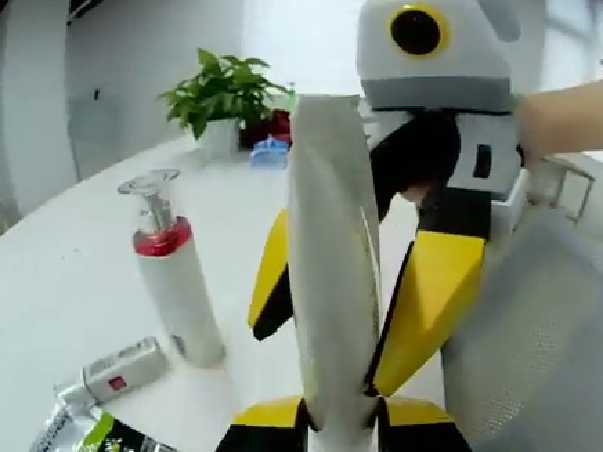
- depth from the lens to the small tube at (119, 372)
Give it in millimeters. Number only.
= 190
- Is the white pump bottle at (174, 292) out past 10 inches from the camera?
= Nope.
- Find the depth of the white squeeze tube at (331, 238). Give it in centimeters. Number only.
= 7
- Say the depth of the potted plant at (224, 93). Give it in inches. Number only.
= 31
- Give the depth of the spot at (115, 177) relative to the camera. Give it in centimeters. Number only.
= 85
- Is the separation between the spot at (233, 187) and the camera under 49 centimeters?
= Nope.
